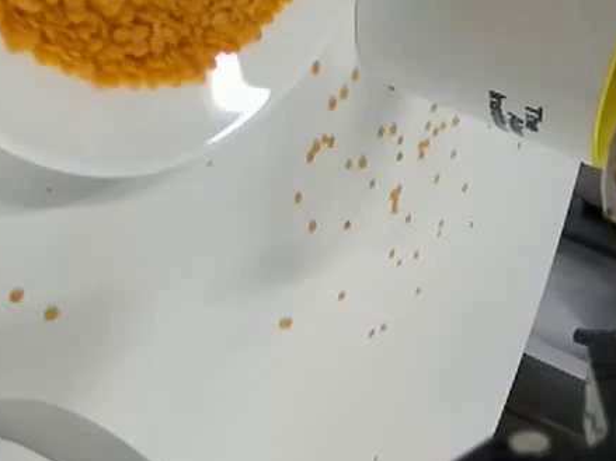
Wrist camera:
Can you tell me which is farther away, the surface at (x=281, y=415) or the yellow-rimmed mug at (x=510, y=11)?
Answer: I'd go with the surface at (x=281, y=415).
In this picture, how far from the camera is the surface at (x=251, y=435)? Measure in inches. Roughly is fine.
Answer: About 16 in from the camera.
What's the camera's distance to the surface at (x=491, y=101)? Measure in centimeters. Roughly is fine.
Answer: I'd say 33 cm.
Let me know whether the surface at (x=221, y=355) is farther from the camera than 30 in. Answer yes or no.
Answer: no
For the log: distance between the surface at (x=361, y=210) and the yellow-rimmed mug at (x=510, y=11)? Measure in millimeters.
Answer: 126 mm or so.
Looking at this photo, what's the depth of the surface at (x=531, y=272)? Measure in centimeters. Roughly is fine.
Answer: The surface at (x=531, y=272) sits about 70 cm away.
